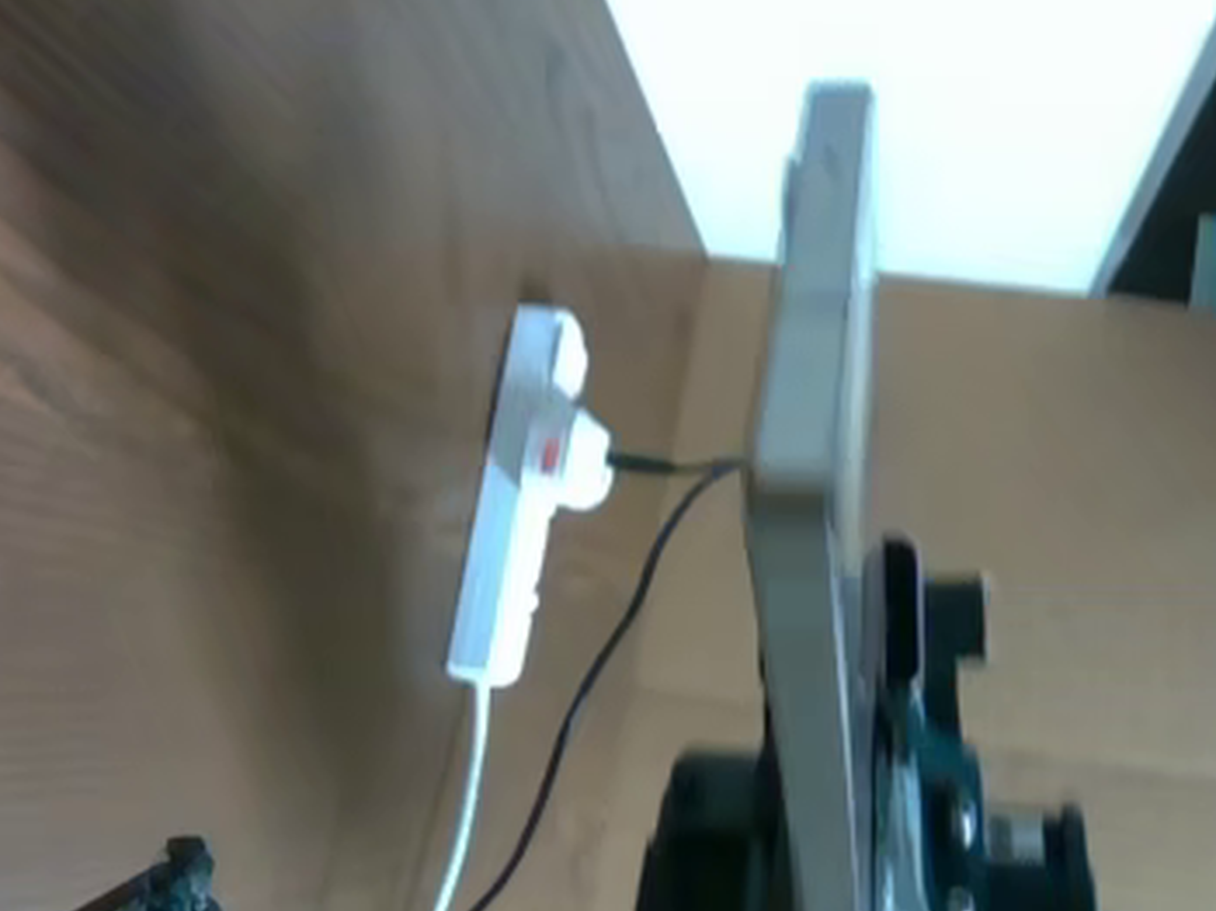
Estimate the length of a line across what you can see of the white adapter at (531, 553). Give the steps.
True size ≈ 20.5 cm
Endpoints: (507, 683), (576, 321)
Apparent size = sqrt((576 - 507)^2 + (683 - 321)^2) = 369 px
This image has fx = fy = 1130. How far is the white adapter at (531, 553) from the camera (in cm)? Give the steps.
Distance = focal length * true size / apparent size = 1130 * 20.5 / 369 = 62.8 cm
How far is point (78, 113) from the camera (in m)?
0.293
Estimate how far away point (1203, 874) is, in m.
0.882
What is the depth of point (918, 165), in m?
0.833
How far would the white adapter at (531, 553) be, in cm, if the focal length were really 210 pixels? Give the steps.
Distance = focal length * true size / apparent size = 210 * 20.5 / 369 = 11.7 cm
